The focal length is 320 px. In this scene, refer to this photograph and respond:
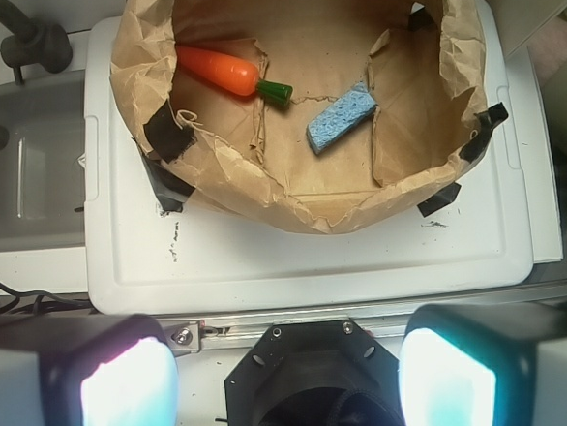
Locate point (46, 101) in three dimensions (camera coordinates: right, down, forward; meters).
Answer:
(-0.267, -0.127, 0.337)

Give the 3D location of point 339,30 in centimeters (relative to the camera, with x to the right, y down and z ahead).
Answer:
(5.5, -17.9, 31.1)

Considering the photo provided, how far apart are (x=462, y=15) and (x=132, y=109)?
21.7 cm

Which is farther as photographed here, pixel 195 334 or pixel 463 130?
pixel 195 334

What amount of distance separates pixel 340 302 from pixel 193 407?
0.544 ft

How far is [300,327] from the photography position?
0.27m

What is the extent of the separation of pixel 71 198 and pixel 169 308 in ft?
0.63

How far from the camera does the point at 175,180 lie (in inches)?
8.29

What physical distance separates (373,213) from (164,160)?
0.12 meters

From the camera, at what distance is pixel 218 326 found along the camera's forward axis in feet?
0.93

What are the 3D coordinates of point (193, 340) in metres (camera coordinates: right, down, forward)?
(-0.081, 0.114, 0.279)

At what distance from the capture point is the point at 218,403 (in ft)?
0.91

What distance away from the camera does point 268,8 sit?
0.30 m

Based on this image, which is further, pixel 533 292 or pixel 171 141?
pixel 533 292

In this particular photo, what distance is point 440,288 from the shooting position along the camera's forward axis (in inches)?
11.20

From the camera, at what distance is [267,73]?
0.31 meters

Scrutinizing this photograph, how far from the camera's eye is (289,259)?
0.29m

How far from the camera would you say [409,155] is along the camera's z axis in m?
0.30

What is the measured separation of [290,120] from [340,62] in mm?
76

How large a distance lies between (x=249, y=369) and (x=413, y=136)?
10.09 inches

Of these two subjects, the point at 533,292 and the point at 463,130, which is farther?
the point at 533,292
